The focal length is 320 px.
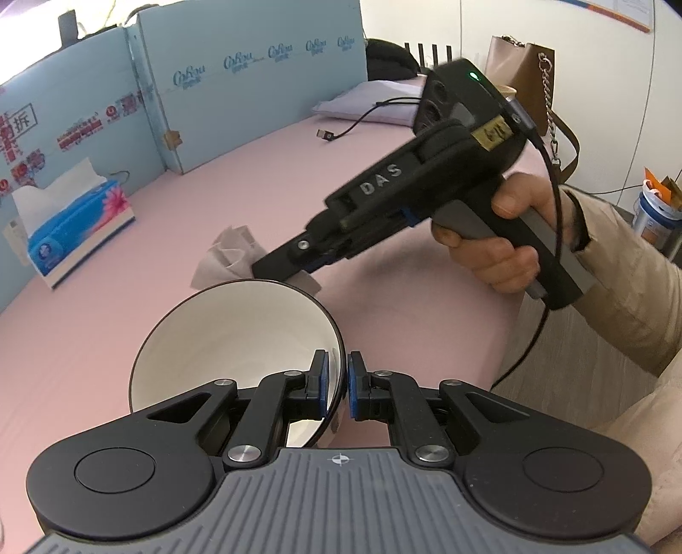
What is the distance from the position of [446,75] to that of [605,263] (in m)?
0.175

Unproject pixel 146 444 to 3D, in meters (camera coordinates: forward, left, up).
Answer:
(0.056, 0.044, -0.036)

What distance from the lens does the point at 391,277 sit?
24.3 cm

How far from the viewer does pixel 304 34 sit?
45.4cm

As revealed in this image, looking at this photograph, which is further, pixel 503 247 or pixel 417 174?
pixel 503 247

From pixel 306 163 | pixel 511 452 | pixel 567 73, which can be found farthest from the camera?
pixel 567 73

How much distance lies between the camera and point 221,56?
37.4 cm

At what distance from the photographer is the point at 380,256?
26.1cm

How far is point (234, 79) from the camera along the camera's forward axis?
0.415m

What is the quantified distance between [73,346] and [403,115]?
1.828 ft

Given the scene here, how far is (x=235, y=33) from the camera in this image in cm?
36.6

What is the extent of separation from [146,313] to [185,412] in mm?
202

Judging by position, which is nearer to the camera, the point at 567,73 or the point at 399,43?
the point at 567,73

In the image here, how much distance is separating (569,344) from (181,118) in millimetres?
1284

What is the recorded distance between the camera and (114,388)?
189mm

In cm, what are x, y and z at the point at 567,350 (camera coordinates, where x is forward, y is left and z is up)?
(91.9, -81.1, -22.7)

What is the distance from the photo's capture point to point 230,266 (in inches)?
7.06

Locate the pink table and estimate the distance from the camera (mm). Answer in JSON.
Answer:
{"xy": [256, 179], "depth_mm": 389}
